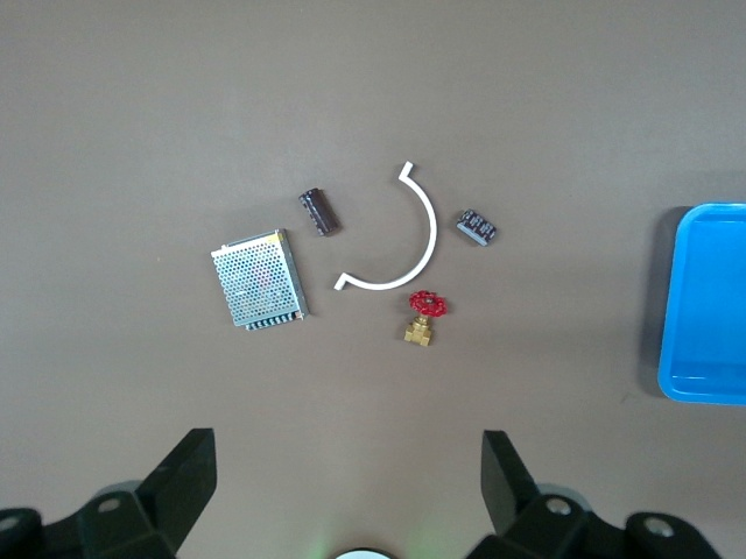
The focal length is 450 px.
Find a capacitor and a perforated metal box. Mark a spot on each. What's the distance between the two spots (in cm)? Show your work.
Capacitor: pixel (315, 203), depth ≈ 61.1 cm
Perforated metal box: pixel (254, 267), depth ≈ 61.8 cm
Offset in the image plane ≈ 12.0 cm
Depth offset = 61.8 − 61.1 = 0.7 cm
Distance = √(offset in the image plane² + depth offset²) = √(12.0² + 0.7²) = 12.0 cm
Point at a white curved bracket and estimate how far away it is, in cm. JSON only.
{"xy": [345, 278], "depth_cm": 62.4}
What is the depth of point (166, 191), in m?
0.65
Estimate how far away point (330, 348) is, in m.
0.66
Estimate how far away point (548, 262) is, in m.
0.62
